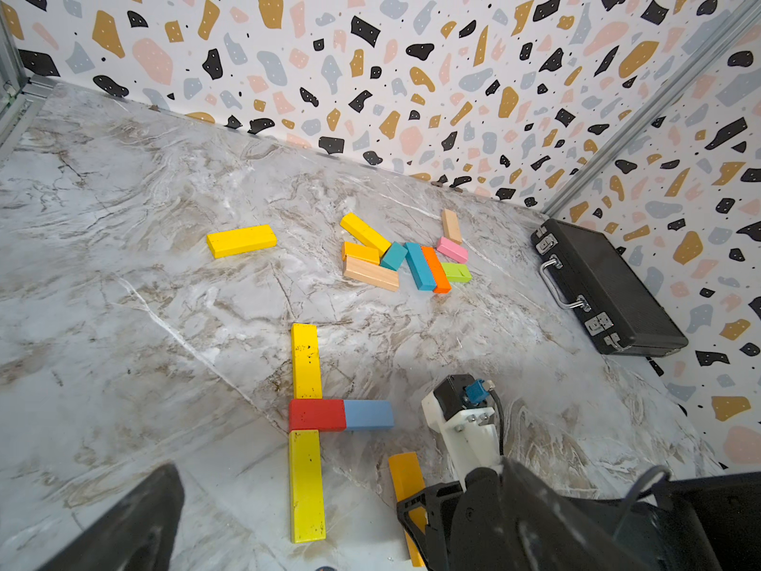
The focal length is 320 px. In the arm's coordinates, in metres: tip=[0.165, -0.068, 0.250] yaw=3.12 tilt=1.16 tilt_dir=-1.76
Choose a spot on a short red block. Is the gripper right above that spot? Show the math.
Short red block: pixel (317, 416)
Spot straight below the gripper: (236, 533)
Gap right in the image: about 0.063 m
Gap up in the image: about 0.096 m
Image right, in the arm's axes = (cos(yaw), sin(yaw)) = (cos(3.12), sin(3.12)) = (-1.000, 0.022)
Image up, in the arm's axes = (-sin(yaw), cos(yaw)) = (-0.022, -1.000)
Move = gap right * image right + gap up * image up = 0.063 * (-1.000, 0.022) + 0.096 * (-0.022, -1.000) = (-0.065, -0.095) m
New position = tip + move = (0.165, -0.068) + (-0.065, -0.095) = (0.100, -0.163) m
Distance to move = sqrt((-0.065)^2 + (-0.095)^2) = 0.115 m
Lined up (within 0.02 m)? 0.115 >= 0.02, so no
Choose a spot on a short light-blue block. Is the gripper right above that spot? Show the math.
Short light-blue block: pixel (368, 414)
Spot straight below the gripper: (236, 533)
Gap right in the image: about 0.123 m
Gap up in the image: about 0.106 m
Image right, in the arm's axes = (cos(yaw), sin(yaw)) = (cos(3.12), sin(3.12)) = (-1.000, 0.022)
Image up, in the arm's axes = (-sin(yaw), cos(yaw)) = (-0.022, -1.000)
Move = gap right * image right + gap up * image up = 0.123 * (-1.000, 0.022) + 0.106 * (-0.022, -1.000) = (-0.125, -0.103) m
New position = tip + move = (0.165, -0.068) + (-0.125, -0.103) = (0.040, -0.171) m
Distance to move = sqrt((-0.125)^2 + (-0.103)^2) = 0.162 m
Lined up (within 0.02 m)? 0.162 >= 0.02, so no
